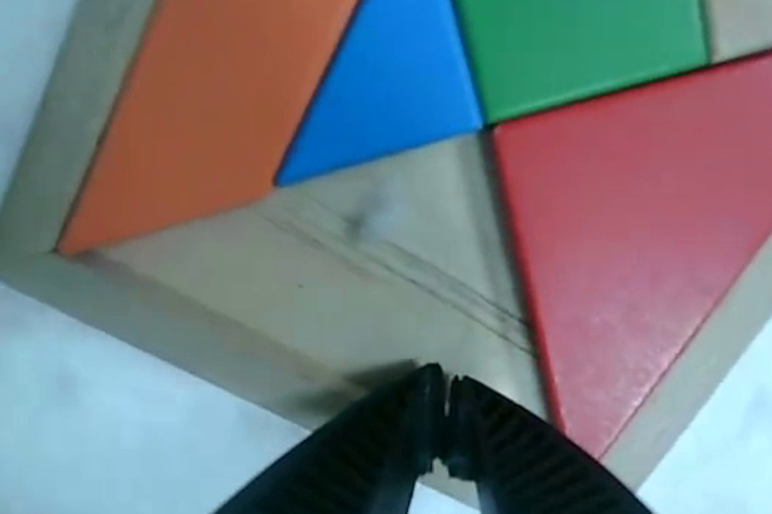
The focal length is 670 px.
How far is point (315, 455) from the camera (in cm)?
10.5
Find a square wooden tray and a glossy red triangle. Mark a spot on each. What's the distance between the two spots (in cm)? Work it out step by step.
Square wooden tray: pixel (181, 321), depth ≈ 13.5 cm
Glossy red triangle: pixel (682, 216), depth ≈ 13.1 cm
Gap in the image plane ≈ 10.2 cm
Depth gap = 13.5 - 13.1 = 0.4 cm
Total distance = √(gap in the image plane² + depth gap²) = √(10.2² + 0.4²) = 10.2 cm
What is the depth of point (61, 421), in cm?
13.9
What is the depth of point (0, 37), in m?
0.11
